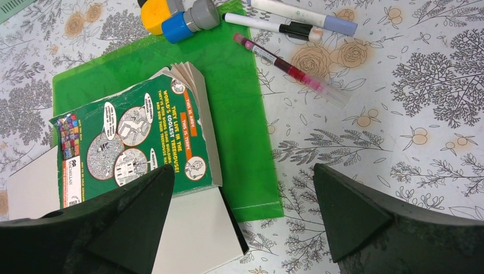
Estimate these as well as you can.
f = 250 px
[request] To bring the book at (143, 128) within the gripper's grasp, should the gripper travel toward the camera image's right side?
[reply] No.
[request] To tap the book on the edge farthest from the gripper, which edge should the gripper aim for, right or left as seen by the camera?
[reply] Left.
